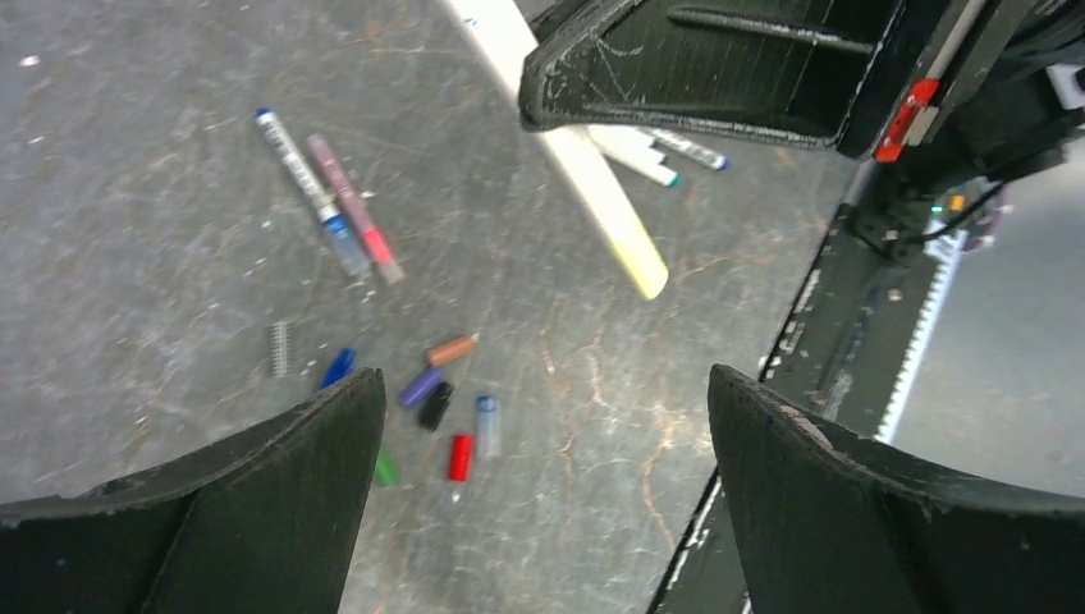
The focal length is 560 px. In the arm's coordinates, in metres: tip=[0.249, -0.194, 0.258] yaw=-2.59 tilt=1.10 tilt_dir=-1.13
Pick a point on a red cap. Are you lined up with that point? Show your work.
Red cap: at (461, 441)
Going straight down, the gripper lands at: (473, 408)
Offset right in the image ≈ -0.008 m
Offset up in the image ≈ -0.022 m
Image right, in the arm's axes = (cos(yaw), sin(yaw)) = (cos(-2.59), sin(-2.59)) = (-0.852, -0.524)
Image up, in the arm's axes = (-sin(yaw), cos(yaw)) = (0.524, -0.852)
Move = offset right × image right + offset up × image up = -0.008 × (-0.852, -0.524) + (-0.022) × (0.524, -0.852) = (-0.005, 0.023) m
Goal = tip + move = (0.249, -0.194) + (-0.005, 0.023) = (0.244, -0.171) m
Distance to move = √((-0.005)² + 0.023²) = 0.024 m
Lined up (within 0.02 m)? 0.024 ≥ 0.02, so no
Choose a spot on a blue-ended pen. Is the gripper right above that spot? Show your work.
Blue-ended pen: at (352, 256)
Going straight down, the gripper lands at: (473, 408)
Offset right in the image ≈ -0.086 m
Offset up in the image ≈ 0.104 m
Image right, in the arm's axes = (cos(yaw), sin(yaw)) = (cos(-2.59), sin(-2.59)) = (-0.852, -0.524)
Image up, in the arm's axes = (-sin(yaw), cos(yaw)) = (0.524, -0.852)
Move = offset right × image right + offset up × image up = -0.086 × (-0.852, -0.524) + 0.104 × (0.524, -0.852) = (0.128, -0.044) m
Goal = tip + move = (0.249, -0.194) + (0.128, -0.044) = (0.377, -0.238) m
Distance to move = √(0.128² + (-0.044)²) = 0.135 m
Lined up (within 0.02 m)? 0.135 ≥ 0.02, so no
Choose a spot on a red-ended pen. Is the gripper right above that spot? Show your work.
Red-ended pen: at (325, 156)
Going straight down, the gripper lands at: (473, 408)
Offset right in the image ≈ -0.108 m
Offset up in the image ≈ 0.173 m
Image right, in the arm's axes = (cos(yaw), sin(yaw)) = (cos(-2.59), sin(-2.59)) = (-0.852, -0.524)
Image up, in the arm's axes = (-sin(yaw), cos(yaw)) = (0.524, -0.852)
Move = offset right × image right + offset up × image up = -0.108 × (-0.852, -0.524) + 0.173 × (0.524, -0.852) = (0.183, -0.091) m
Goal = tip + move = (0.249, -0.194) + (0.183, -0.091) = (0.432, -0.285) m
Distance to move = √(0.183² + (-0.091)²) = 0.204 m
Lined up (within 0.02 m)? 0.204 ≥ 0.02, so no
